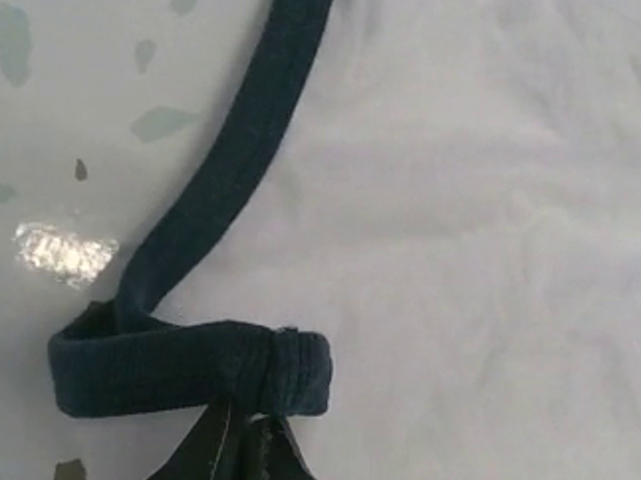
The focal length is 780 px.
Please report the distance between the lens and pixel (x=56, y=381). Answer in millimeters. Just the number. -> 188
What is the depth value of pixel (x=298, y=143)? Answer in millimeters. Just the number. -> 224
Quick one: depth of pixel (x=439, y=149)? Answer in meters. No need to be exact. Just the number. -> 0.24
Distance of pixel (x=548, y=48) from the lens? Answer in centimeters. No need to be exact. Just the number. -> 26
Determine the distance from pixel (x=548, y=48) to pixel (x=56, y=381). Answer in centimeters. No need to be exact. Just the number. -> 19
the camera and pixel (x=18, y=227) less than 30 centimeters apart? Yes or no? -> yes
